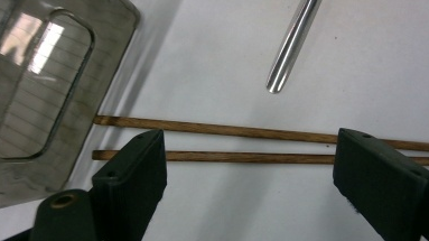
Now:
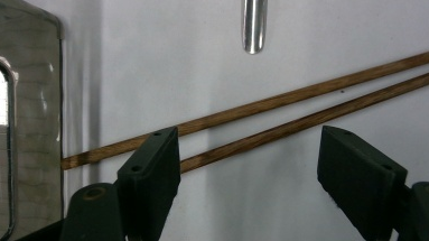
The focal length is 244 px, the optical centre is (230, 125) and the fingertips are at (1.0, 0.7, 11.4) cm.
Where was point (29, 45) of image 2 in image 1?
[114, 25]
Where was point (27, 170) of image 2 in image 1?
[70, 114]
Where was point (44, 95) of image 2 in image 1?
[106, 63]
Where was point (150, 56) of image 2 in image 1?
[195, 65]
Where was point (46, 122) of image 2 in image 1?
[97, 83]
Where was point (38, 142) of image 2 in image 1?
[86, 97]
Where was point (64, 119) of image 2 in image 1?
[111, 85]
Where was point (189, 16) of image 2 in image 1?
[235, 48]
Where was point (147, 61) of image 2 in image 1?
[191, 67]
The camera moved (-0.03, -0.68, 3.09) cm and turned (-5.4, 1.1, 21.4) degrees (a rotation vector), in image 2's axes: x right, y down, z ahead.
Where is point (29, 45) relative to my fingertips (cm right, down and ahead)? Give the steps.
In image 1: (114, 25)
Lens distortion: small
With the camera's turn undone = (114, 25) rotated by (5.4, -1.1, -21.4) degrees = (70, 50)
Disparity in x = 70 − 29 = 41 px
Pixels from centre = 70 − 230 = -160 px
Depth = (focal length × move right − pixels from centre × move ahead) / disparity = (244 × (-0.03) − (-160) × 3.09) / 41 = (-7.32 − (-494.4)) / 41 = 487.08 / 41 = 11.9 cm
Right of the camera = (x − centre x) × depth / focal length = (29 − 230) × 11.9 / 244 = -9.8 cm
Down from the camera = (y − centre y) × depth / focal length = (45 − 125) × 11.9 / 244 = -3.9 cm
From the fingertips = (right, down, depth) − fingertips = (-9.8, -3.9, 11.9) − (1.0, 0.7, 11.4) = (-10.8, -4.6, 0.5) cm
Between the fingers? no
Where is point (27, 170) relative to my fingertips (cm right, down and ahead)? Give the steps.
In image 1: (70, 114)
Lens distortion: small
With the camera's turn undone = (70, 114) rotated by (5.4, -1.1, -21.4) degrees = (67, 152)
Disparity in x = 67 − 27 = 40 px
Pixels from centre = 67 − 230 = -163 px
Depth = (focal length × move right − pixels from centre × move ahead) / disparity = (244 × (-0.03) − (-163) × 3.09) / 40 = (-7.32 − (-503.67)) / 40 = 496.35 / 40 = 12.4 cm
Right of the camera ≈ -10.5 cm
Down from the camera ≈ 2.3 cm
From the fingertips = (right, down, depth) − fingertips = (-10.5, 2.3, 12.4) − (1.0, 0.7, 11.4) = (-11.5, 1.6, 1.0) cm
Between the fingers? no
